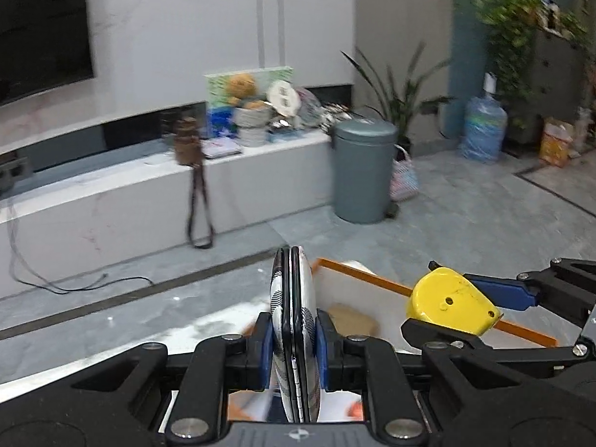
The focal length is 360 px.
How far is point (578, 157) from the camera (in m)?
2.359
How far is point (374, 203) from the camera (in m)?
1.458
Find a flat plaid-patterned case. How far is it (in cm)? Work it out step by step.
Pixel: (295, 334)
Edges: (273, 335), (314, 333)
Apparent size = √((314 − 273)² + (335 − 333)²) = 41 px
True size ≈ 1.3 cm
Distance from the camera = focal length × true size / apparent size = 360 × 1.3 / 41 = 11.4 cm
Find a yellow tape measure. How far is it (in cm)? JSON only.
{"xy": [450, 302], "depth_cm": 18.4}
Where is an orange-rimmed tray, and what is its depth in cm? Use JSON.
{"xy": [524, 333], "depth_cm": 30.9}
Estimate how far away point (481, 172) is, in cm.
196.2
